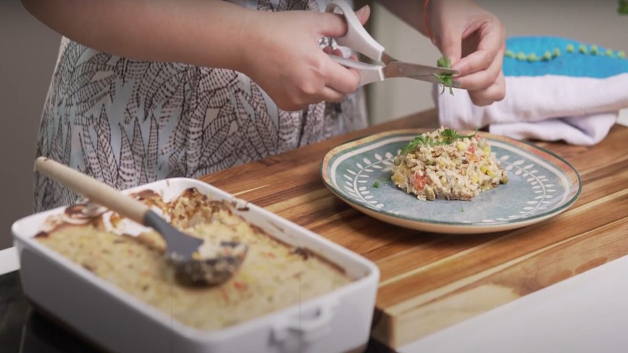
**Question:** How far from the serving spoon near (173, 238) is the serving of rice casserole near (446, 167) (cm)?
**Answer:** 35.1 centimeters.

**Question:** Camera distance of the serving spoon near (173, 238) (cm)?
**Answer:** 102.9 centimeters.

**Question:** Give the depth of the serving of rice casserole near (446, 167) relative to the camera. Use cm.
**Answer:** 125.7 centimeters.

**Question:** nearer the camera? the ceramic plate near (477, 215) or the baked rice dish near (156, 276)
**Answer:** The baked rice dish.

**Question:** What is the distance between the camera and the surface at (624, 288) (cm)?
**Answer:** 117.1 centimeters.

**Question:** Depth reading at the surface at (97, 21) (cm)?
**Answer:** 125.4 centimeters.

